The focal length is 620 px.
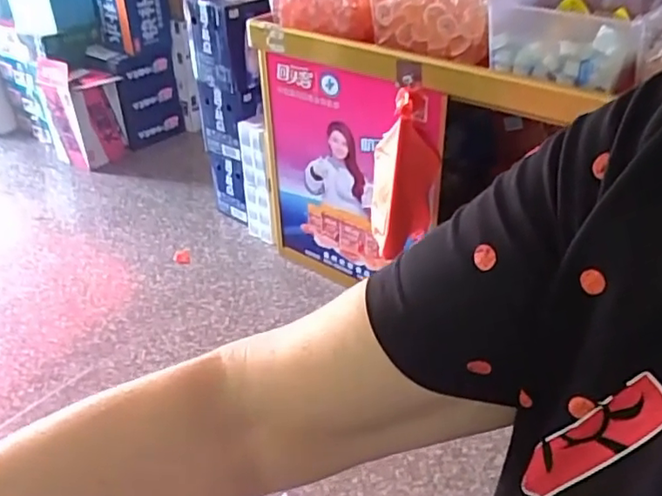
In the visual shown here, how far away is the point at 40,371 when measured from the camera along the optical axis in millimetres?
1673

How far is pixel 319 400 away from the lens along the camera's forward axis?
0.945 feet

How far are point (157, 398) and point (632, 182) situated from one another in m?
0.227

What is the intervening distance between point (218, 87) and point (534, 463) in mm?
1974

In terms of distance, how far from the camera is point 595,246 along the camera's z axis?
21.0 centimetres

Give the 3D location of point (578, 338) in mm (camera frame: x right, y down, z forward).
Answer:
(91, 33, 223)

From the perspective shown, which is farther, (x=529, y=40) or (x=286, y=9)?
(x=286, y=9)

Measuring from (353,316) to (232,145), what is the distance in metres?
1.999

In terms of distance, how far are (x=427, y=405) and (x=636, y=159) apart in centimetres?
14.1

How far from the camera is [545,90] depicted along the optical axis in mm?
1259

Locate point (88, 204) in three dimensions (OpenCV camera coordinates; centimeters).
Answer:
(-100.8, -17.9, 257.2)

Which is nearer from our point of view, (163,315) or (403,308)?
(403,308)

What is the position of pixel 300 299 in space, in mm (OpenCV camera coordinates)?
(-93, 160, 1905)

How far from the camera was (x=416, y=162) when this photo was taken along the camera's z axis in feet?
4.860

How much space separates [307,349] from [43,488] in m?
0.131

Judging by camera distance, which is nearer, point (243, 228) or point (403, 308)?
point (403, 308)

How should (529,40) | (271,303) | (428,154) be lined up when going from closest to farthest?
1. (529,40)
2. (428,154)
3. (271,303)

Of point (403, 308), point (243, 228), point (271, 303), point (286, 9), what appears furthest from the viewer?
point (243, 228)

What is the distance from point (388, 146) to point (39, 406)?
3.549 ft

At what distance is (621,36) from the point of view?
1156 mm

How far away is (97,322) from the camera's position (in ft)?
6.010

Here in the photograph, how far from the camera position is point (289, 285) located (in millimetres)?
1961

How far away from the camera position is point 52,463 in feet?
0.909
